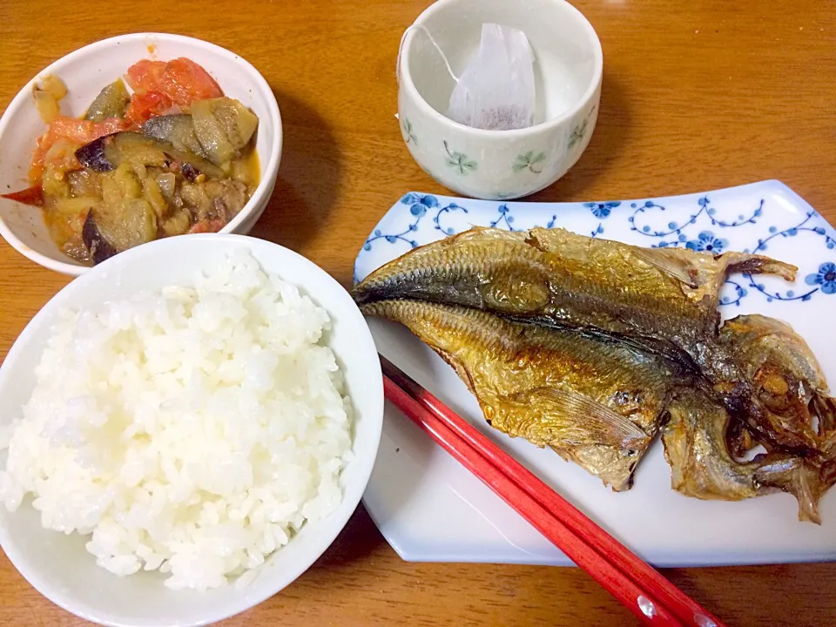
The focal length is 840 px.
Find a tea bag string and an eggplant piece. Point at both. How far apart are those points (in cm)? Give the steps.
Tea bag string: pixel (434, 45), depth ≈ 34.7 cm
Eggplant piece: pixel (138, 153), depth ≈ 32.7 cm
Offset in the image plane ≈ 12.4 cm
Depth offset = 34.7 − 32.7 = 2.0 cm
Total distance = √(offset in the image plane² + depth offset²) = √(12.4² + 2.0²) = 12.6 cm
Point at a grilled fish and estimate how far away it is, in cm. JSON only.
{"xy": [549, 381], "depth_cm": 29.0}
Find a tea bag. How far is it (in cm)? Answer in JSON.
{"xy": [496, 83], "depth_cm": 34.0}
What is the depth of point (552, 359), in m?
0.29
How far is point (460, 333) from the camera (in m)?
0.30
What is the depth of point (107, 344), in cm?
26.1
